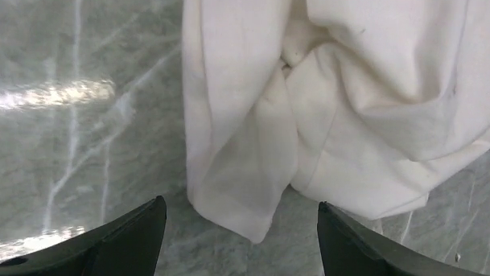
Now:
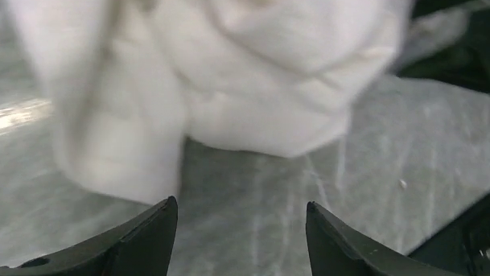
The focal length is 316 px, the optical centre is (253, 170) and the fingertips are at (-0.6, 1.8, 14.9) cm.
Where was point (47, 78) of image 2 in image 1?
[213, 128]
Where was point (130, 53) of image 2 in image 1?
[265, 110]
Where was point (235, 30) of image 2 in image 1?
[366, 113]
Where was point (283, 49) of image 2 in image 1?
[405, 139]
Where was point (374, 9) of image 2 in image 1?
[487, 114]
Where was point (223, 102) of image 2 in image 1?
[325, 160]
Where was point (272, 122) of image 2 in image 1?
[364, 187]
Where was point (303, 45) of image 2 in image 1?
[424, 139]
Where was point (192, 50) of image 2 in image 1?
[312, 112]
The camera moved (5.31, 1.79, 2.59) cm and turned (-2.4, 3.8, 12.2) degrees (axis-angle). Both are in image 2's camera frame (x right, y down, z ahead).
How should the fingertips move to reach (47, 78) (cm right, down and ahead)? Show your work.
Match in image 1: (213, 128)
Lens distortion: small
Corrected for the turn = (213, 128) rotated by (2.4, -3.8, -12.2) degrees = (182, 126)
Parallax in x = 182 - 47 = 135 px
Pixels from centre = 182 - 253 = -71 px
Depth = (focal length * move right - pixels from centre * move ahead) / parallax = (316 * 5.31 - (-71) * 2.59) / 135 = (1677.96 - (-183.89)) / 135 = 1861.85 / 135 = 13.8 cm
Right of the camera = (x - centre x) * depth / focal length = (47 - 253) * 13.8 / 316 = -9.0 cm
Down from the camera = (y - centre y) * depth / focal length = (78 - 170) * 13.8 / 316 = -4.0 cm
Offset = (right, down, depth) - fingertips = (-9.0, -4.0, 13.8) - (-0.6, 1.8, 14.9) = (-8.4, -5.8, -1.1) cm
Would the fingertips close on that exact spot? no
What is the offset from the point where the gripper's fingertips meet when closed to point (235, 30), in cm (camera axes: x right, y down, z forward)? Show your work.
Match in image 1: (366, 113)
Lens distortion: small
Corrected for the turn = (366, 113) rotated by (2.4, -3.8, -12.2) degrees = (328, 80)
Parallax in x = 328 - 235 = 93 px
Pixels from centre = 328 - 253 = 75 px
Depth = (focal length * move right - pixels from centre * move ahead) / parallax = (316 * 5.31 - 75 * 2.59) / 93 = (1677.96 - 194.25) / 93 = 1483.71 / 93 = 16.0 cm
Right of the camera = (x - centre x) * depth / focal length = (235 - 253) * 16.0 / 316 = -0.9 cm
Down from the camera = (y - centre y) * depth / focal length = (30 - 170) * 16.0 / 316 = -7.1 cm
Offset = (right, down, depth) - fingertips = (-0.9, -7.1, 16.0) - (-0.6, 1.8, 14.9) = (-0.3, -8.9, 1.1) cm
Would the fingertips close on that exact spot? no
